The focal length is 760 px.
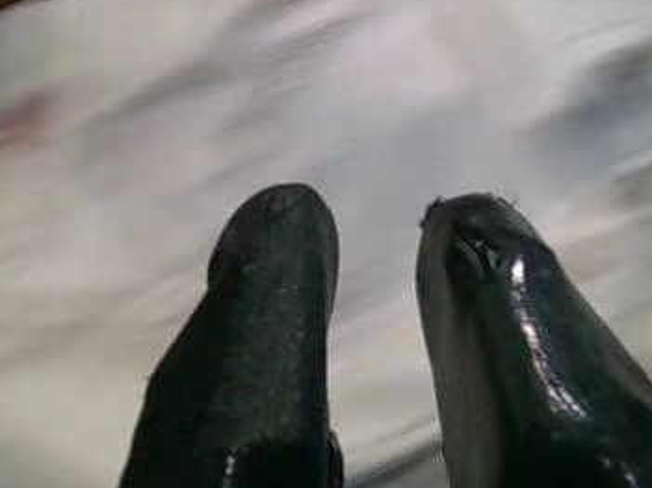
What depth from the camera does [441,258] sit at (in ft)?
0.284

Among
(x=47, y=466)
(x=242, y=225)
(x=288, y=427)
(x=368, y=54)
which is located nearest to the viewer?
(x=288, y=427)

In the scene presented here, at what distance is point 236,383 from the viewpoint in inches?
2.48

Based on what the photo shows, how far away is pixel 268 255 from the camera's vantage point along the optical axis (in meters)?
0.078

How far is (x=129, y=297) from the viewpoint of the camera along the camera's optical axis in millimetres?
229

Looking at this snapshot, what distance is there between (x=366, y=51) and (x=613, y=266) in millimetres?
106

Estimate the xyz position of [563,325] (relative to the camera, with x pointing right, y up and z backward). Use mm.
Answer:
(21, -7, -69)

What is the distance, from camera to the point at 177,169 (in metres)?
0.242

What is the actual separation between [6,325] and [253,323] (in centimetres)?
18.8

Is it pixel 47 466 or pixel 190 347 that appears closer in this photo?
pixel 190 347

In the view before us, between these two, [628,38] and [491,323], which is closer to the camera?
[491,323]

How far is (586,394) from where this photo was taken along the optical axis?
0.064 meters

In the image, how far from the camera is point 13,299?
0.237 metres

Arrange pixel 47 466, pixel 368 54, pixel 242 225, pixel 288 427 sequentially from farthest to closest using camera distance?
pixel 368 54 > pixel 47 466 > pixel 242 225 > pixel 288 427

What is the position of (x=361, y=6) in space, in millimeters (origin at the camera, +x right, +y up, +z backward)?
(13, 88, -271)

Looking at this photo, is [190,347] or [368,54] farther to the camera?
[368,54]

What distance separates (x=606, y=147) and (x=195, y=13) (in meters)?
0.153

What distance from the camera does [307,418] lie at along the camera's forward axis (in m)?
0.062

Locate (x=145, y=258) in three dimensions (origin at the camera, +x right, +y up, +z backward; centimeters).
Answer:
(-5.5, -0.4, -23.3)

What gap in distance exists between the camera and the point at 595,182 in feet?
0.812

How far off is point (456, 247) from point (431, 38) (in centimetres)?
19.2

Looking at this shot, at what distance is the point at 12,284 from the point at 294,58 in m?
0.118
